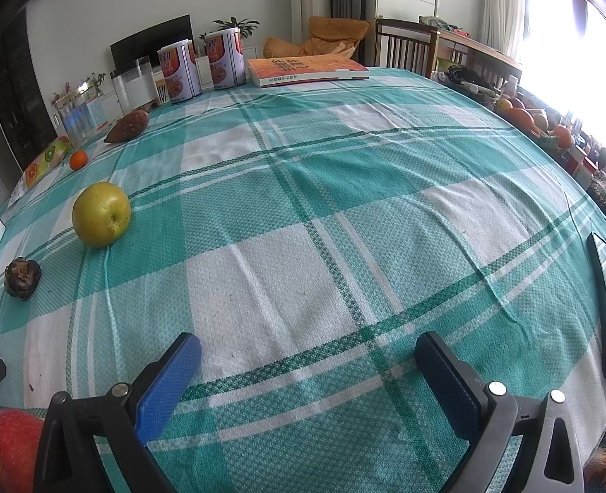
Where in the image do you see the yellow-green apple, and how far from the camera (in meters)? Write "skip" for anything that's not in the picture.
(101, 213), 0.135 meters
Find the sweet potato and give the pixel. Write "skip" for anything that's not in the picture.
(128, 126)
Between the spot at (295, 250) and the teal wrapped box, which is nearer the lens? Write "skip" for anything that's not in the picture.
skip
